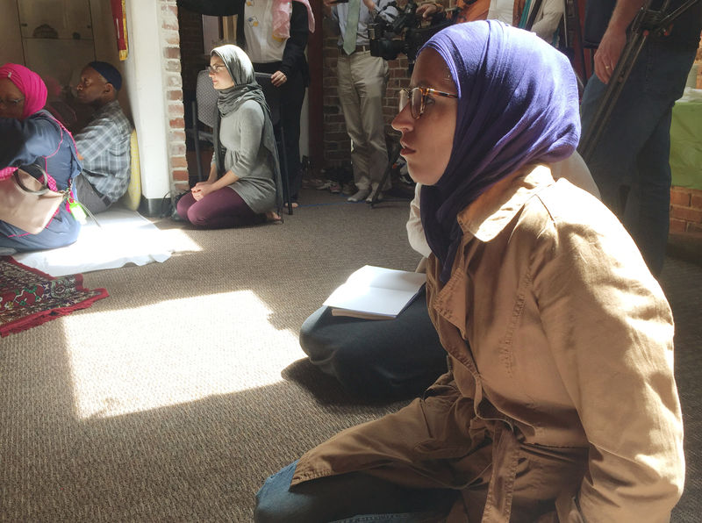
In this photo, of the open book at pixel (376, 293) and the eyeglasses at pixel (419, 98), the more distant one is the open book.
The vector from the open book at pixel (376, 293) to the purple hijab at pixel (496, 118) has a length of 0.8 metres.
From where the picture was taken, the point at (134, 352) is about 2.7 metres away.
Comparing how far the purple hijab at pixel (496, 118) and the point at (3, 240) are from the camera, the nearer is the purple hijab at pixel (496, 118).
